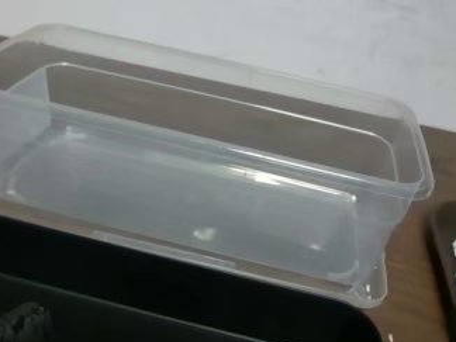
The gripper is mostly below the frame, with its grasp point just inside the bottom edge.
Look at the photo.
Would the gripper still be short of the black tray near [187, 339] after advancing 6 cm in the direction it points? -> Yes.
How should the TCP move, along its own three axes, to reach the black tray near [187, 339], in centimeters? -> left by 3.7, down by 14.6, forward by 13.1
